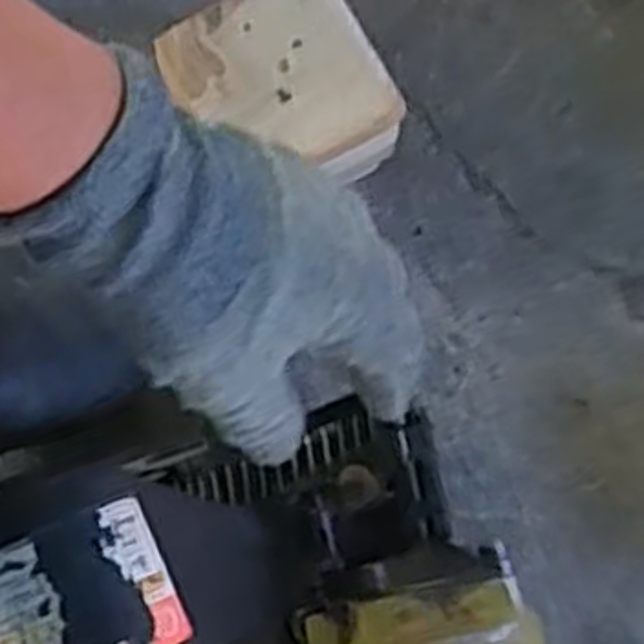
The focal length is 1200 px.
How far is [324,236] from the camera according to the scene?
0.384 meters

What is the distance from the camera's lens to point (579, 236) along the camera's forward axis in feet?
2.202

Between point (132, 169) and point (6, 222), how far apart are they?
40 millimetres

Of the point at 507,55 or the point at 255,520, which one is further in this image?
the point at 507,55

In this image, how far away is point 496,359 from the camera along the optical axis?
657 millimetres

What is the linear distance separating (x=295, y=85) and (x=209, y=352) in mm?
233

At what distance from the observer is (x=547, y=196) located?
0.675 meters

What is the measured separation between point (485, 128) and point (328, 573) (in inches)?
10.62

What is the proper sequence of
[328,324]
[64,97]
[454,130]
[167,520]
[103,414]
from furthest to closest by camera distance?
[454,130] > [103,414] > [167,520] > [328,324] > [64,97]

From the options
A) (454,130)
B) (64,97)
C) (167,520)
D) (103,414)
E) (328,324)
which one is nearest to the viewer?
(64,97)

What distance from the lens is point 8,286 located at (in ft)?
1.963

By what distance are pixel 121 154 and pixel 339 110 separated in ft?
0.832

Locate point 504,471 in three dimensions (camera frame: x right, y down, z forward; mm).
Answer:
(95, 78, 646)

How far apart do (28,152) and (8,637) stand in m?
0.251

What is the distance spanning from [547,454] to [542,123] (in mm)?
185

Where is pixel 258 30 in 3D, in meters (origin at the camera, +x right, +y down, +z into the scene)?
(-0.031, -0.143, 0.576)

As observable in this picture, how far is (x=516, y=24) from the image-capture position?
691 mm

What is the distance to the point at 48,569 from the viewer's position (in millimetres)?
498

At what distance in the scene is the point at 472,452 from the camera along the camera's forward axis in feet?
2.119

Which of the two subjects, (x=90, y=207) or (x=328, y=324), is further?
(x=328, y=324)

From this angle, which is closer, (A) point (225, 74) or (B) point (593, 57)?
(A) point (225, 74)

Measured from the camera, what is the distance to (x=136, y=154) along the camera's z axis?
339 mm

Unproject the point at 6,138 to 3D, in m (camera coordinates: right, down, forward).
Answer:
(-0.086, -0.050, 0.320)
